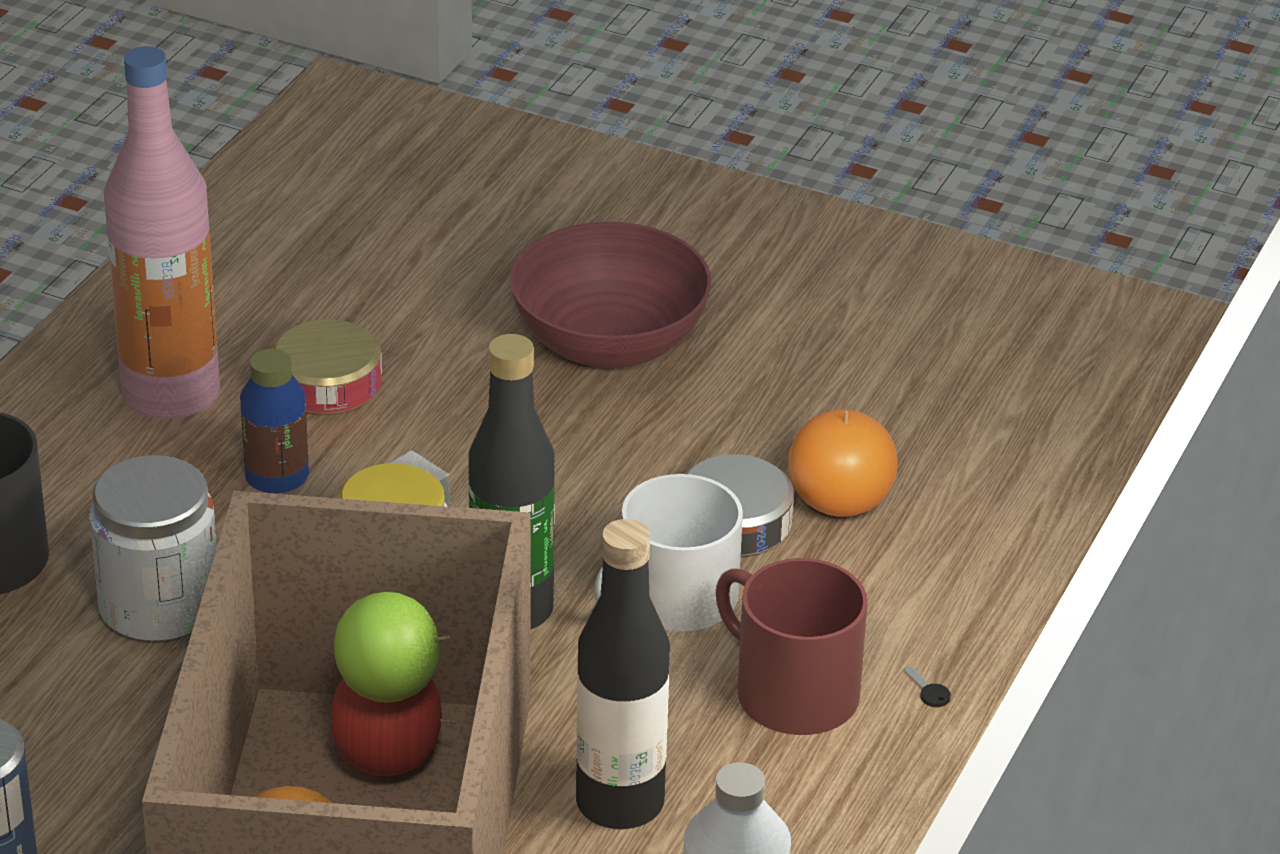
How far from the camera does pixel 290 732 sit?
2361mm

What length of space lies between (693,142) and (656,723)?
2114 mm

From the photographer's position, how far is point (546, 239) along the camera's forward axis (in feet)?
8.994

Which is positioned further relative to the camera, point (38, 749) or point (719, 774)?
point (38, 749)

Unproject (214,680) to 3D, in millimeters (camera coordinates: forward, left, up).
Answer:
(2218, 275, -164)

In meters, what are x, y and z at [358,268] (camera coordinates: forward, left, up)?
(2.804, 0.230, 0.129)

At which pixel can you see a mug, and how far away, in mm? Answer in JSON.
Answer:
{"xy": [797, 643], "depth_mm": 2323}

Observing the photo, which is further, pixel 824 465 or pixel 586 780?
pixel 824 465

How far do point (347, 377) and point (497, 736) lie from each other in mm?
533

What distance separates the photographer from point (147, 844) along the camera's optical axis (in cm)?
208.8

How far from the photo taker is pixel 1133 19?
4.550 m

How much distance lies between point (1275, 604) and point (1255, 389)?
0.397 metres

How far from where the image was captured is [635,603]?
2196 mm

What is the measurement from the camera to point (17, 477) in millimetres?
2426

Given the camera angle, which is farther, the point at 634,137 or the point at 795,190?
the point at 634,137

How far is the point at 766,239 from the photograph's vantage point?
2.849m

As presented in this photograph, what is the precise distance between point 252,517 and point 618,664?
0.277 m

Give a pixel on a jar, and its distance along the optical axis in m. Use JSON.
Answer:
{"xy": [152, 546], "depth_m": 2.379}

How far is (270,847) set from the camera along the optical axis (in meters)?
2.080
